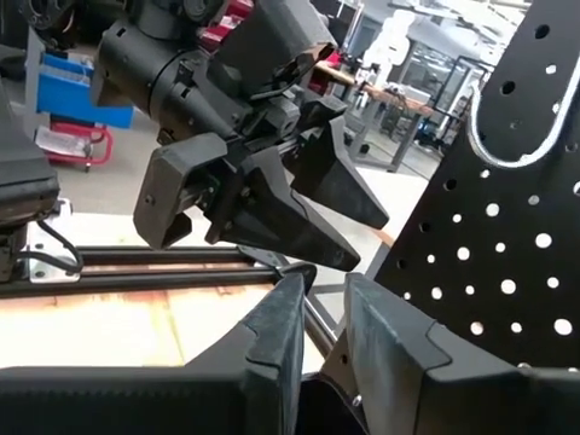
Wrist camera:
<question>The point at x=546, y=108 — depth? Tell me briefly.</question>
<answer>That's 17.0 cm.</answer>
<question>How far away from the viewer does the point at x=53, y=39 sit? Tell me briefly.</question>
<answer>Its depth is about 25.5 cm.</answer>
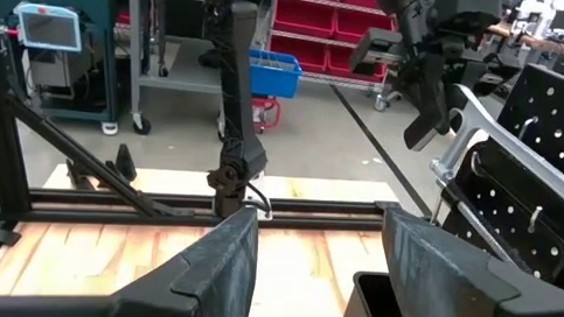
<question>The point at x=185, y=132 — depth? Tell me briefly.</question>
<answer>That's 262.9 cm.</answer>
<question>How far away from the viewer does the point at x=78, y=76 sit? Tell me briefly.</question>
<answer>Its depth is about 243.9 cm.</answer>
